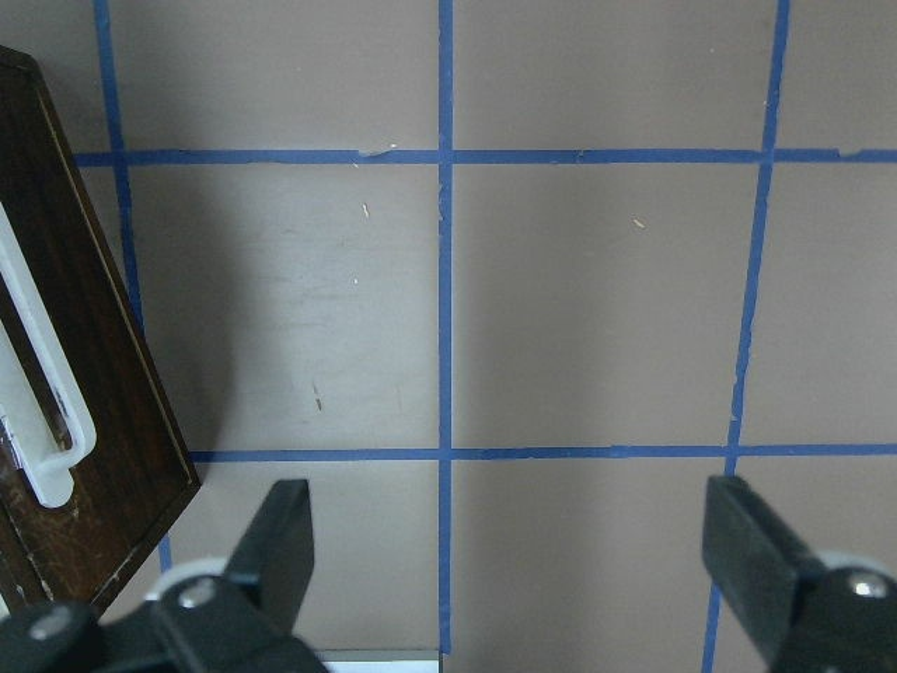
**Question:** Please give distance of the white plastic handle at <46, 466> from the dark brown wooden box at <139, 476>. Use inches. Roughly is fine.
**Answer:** It's about 4 in.

